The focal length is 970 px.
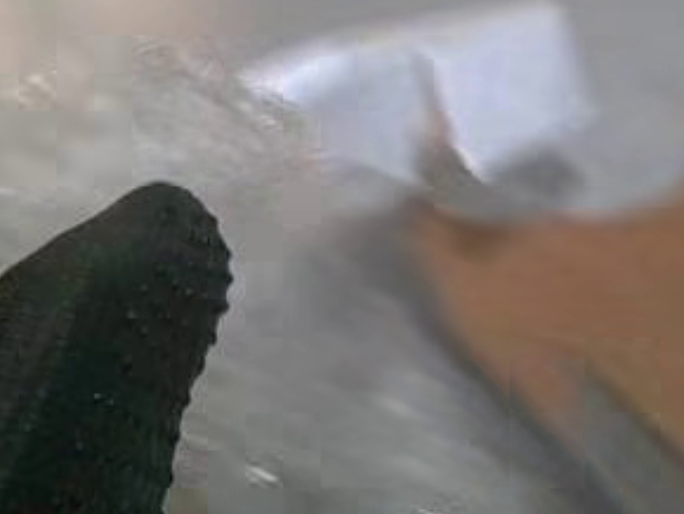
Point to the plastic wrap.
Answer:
(272, 364)

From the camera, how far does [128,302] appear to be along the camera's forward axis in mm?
81

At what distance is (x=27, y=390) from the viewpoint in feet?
0.224

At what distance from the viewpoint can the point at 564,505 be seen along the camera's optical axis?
0.591 feet

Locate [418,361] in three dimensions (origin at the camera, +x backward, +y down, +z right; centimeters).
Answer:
(-21.5, 2.3, 1.7)

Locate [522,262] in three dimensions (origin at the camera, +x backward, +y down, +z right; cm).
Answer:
(-23.7, 0.1, 4.5)

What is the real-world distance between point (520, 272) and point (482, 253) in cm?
1.1

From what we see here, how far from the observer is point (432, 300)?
9.03 inches

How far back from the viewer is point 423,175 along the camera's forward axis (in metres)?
0.255

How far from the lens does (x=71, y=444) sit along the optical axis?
7.1 centimetres

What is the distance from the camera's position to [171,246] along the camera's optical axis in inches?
3.52

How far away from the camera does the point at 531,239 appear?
0.244 metres
